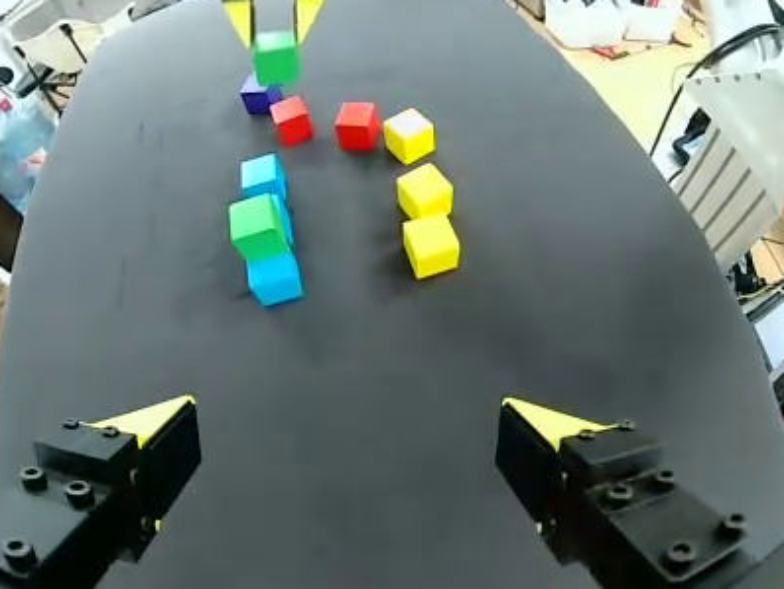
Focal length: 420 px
**Would the green cube located at <259, 235> have to move leftward in the image to sit directly above or below the yellow cube located at <430, 239>?**
No.

**Suppose one were moved onto the camera's line of sight to the other, both keeping their distances. Which of the purple cube located at <255, 95> or the green cube located at <259, 235> would do the blocking?**
The green cube.

**To keep a tool well away from the green cube located at <259, 235>, on which side of the yellow cube located at <430, 239> should it wait, left or right in the image?**
Right.

**At a constant speed, which of the purple cube located at <255, 95> or the yellow cube located at <430, 239> would the camera reach later if heading straight for it?**
The purple cube.

